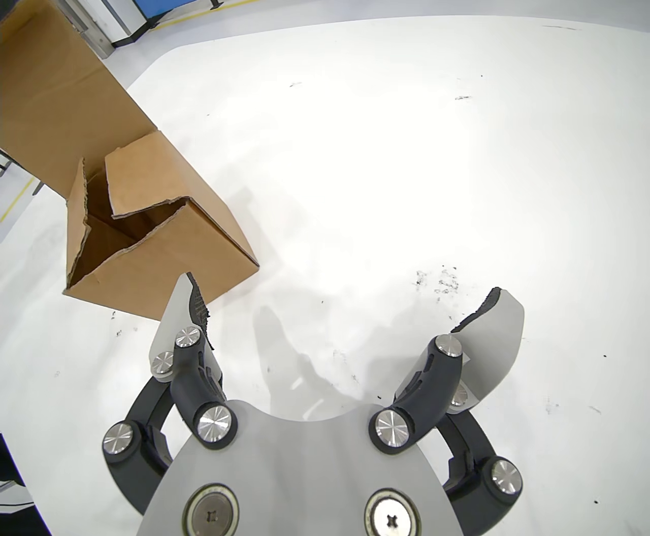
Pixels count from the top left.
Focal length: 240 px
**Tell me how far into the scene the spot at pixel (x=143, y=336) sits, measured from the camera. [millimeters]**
195 mm

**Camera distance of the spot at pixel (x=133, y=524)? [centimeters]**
14.1 cm

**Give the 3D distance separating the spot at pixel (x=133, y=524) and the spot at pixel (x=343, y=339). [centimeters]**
16.8 cm

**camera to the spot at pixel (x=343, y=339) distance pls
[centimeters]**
14.6 cm

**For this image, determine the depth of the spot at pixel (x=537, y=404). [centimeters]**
10.4 cm

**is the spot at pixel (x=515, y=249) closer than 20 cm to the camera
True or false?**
true

